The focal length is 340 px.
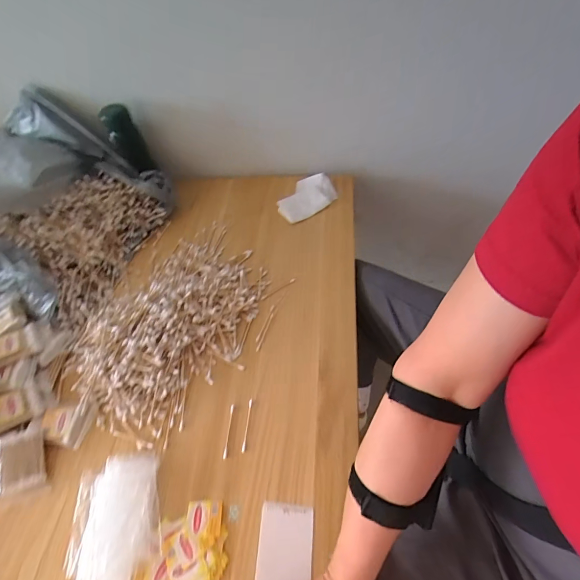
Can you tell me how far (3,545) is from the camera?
0.41m

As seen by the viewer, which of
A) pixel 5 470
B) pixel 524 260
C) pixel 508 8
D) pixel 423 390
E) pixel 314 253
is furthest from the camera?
pixel 314 253

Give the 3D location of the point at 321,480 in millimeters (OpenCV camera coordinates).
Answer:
(40, 240, 433)

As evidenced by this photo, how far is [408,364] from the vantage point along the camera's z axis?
0.31 metres

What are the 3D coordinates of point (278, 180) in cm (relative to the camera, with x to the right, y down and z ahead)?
(-2.2, -21.4, 67.2)

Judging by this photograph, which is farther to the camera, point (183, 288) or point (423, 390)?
point (183, 288)

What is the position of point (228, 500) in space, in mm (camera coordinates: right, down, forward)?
(-76, 258, 423)

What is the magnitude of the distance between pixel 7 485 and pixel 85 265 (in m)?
0.33

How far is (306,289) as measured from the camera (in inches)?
22.72

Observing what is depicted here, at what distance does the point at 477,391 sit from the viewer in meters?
0.29

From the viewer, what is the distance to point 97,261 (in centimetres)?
60.8

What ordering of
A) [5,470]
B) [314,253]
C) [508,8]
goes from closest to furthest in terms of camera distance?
1. [508,8]
2. [5,470]
3. [314,253]

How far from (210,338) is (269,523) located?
25.7 cm

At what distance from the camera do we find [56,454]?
46.5cm

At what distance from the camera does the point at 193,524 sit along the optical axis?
406 millimetres

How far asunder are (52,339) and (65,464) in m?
0.18

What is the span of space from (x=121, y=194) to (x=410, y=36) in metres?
0.52

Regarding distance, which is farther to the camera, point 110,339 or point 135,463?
point 110,339

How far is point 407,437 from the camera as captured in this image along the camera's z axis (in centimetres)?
30.1

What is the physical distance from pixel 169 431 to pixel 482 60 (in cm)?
63.7

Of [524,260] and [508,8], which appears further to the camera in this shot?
[508,8]

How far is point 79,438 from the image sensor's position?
0.47 metres

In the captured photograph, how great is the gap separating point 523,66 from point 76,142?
2.382ft
